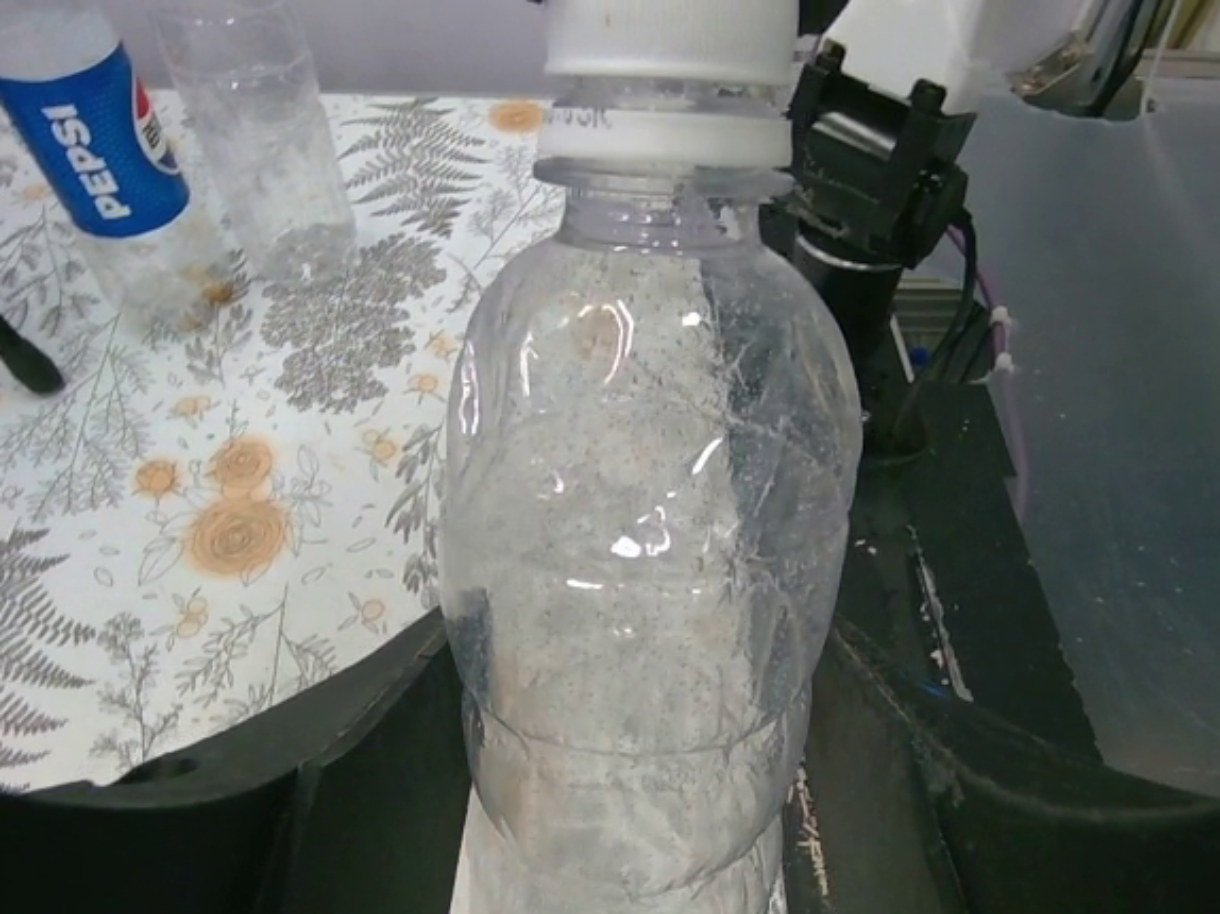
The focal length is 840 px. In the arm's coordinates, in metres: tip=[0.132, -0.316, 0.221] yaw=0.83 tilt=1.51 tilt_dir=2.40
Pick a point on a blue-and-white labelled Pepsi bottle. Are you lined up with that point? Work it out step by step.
Blue-and-white labelled Pepsi bottle: at (83, 139)
Where the gripper would land, going straight down: (643, 618)
Gap right in the image: about -0.241 m
Gap up in the image: about 0.266 m
Image right, in the arm's axes = (cos(yaw), sin(yaw)) = (cos(0.83), sin(0.83)) = (0.675, 0.738)
Image up, in the arm's axes = (-sin(yaw), cos(yaw)) = (-0.738, 0.675)
Move = gap right * image right + gap up * image up = -0.241 * (0.675, 0.738) + 0.266 * (-0.738, 0.675) = (-0.359, 0.002) m
New position = tip + move = (0.132, -0.316) + (-0.359, 0.002) = (-0.227, -0.314) m
Distance to move = sqrt((-0.359)^2 + 0.002^2) = 0.359 m
Lined up (within 0.02 m)? 0.359 >= 0.02, so no
